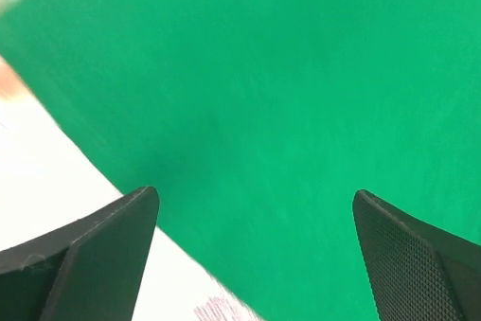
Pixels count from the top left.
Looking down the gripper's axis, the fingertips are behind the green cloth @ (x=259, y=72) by 0.155 meters.
